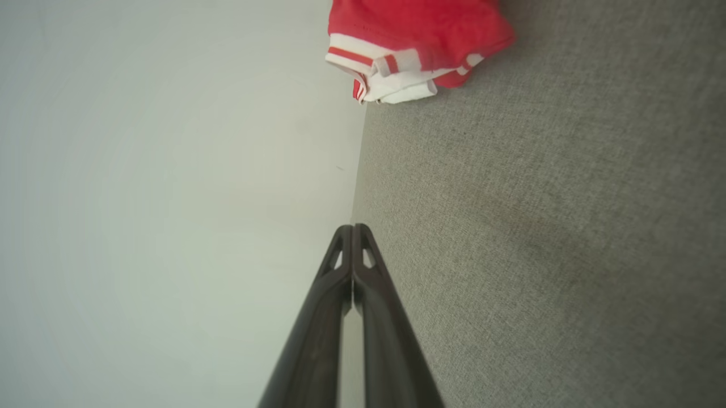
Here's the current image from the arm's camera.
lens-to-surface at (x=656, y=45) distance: 0.091 metres
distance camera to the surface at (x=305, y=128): 0.519 metres
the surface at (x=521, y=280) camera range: 0.142 metres
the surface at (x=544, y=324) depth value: 0.130 metres
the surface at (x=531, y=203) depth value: 0.138 metres
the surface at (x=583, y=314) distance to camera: 0.114 metres
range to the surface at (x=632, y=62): 0.099 metres
